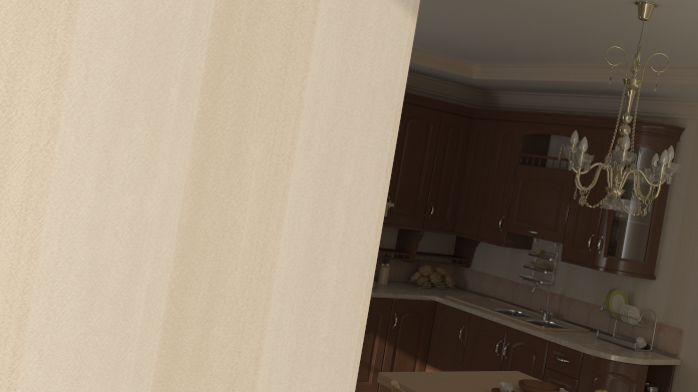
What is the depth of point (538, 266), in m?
6.598
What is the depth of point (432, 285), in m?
7.144
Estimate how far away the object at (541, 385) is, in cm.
429.1
